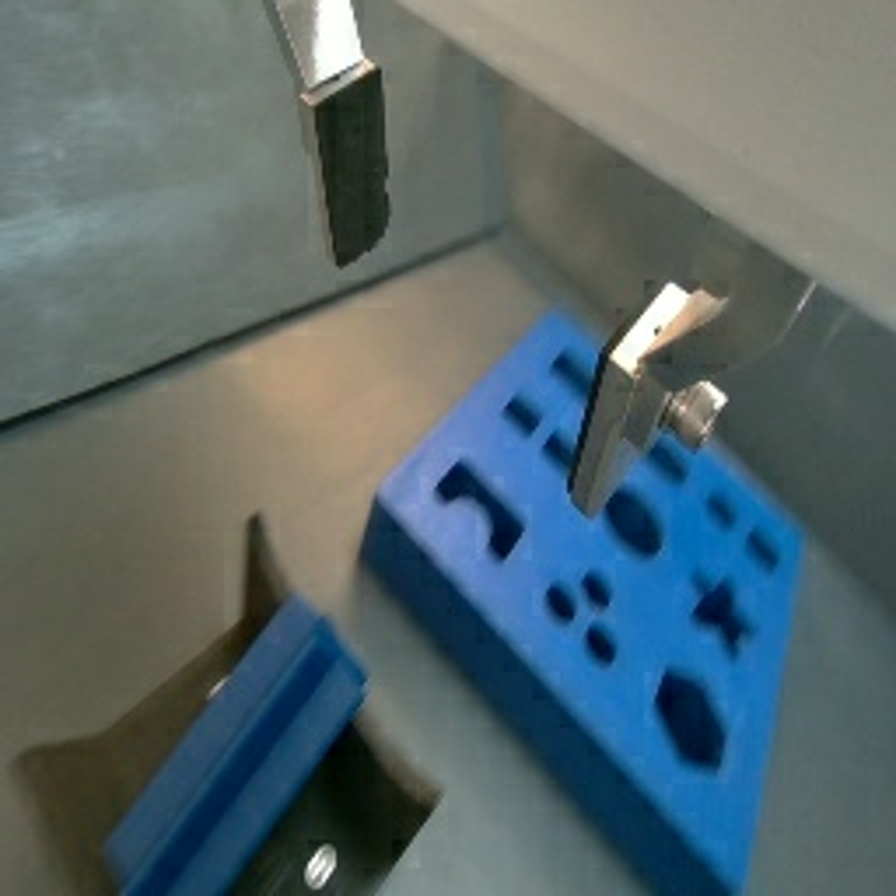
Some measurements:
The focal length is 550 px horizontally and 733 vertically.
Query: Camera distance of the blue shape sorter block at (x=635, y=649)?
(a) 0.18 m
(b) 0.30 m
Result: (b)
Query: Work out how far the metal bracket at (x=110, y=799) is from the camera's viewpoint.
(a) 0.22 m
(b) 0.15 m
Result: (a)
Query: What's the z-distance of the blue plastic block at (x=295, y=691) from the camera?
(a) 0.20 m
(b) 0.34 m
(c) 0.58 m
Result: (a)
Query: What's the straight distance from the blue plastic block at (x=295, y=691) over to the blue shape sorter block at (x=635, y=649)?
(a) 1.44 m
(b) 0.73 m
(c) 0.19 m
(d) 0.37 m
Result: (c)
